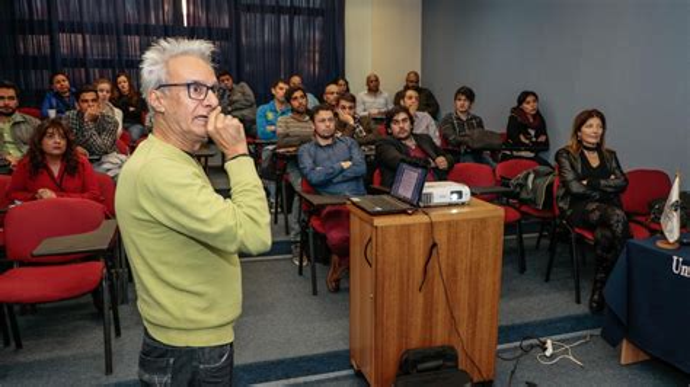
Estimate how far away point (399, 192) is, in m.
2.157
